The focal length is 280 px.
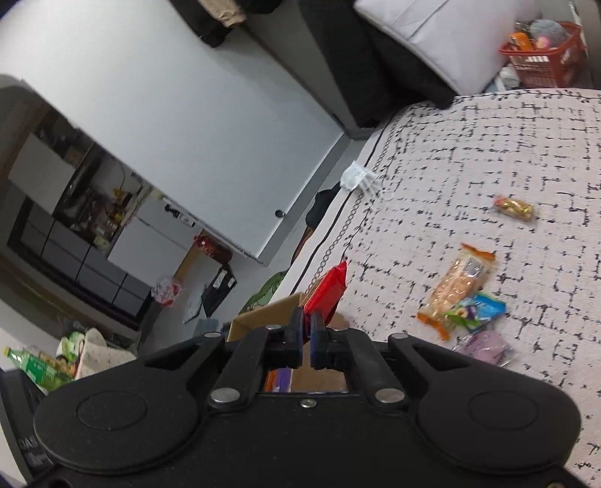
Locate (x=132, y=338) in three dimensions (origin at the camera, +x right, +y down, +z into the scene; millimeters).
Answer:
(-2047, 1067, 2687)

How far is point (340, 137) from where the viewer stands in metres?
1.651

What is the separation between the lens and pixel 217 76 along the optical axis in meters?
1.197

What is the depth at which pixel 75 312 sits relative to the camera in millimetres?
2271

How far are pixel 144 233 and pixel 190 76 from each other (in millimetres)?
1638

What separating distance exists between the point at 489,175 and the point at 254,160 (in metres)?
1.273

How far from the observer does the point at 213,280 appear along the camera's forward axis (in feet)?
6.105

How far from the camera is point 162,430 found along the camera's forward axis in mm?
40

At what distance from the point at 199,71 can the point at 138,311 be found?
9.221 ft

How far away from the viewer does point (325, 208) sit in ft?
4.524

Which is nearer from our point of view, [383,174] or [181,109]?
[383,174]

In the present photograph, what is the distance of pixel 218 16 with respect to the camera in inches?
34.62

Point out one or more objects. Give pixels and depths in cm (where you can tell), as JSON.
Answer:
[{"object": "orange cracker pack", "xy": [458, 285], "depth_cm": 26.6}, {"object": "gold candy", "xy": [515, 208], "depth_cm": 25.7}, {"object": "red wrapper", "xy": [327, 289]}, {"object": "blue packet", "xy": [477, 312], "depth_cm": 22.6}, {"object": "red basket", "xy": [545, 60]}]

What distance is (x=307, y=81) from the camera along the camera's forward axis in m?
1.399

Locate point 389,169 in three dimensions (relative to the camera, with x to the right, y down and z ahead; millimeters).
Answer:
(148, -143, 483)

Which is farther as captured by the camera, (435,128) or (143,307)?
(143,307)

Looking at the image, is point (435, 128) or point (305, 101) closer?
point (435, 128)

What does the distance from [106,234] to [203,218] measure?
177.3 cm
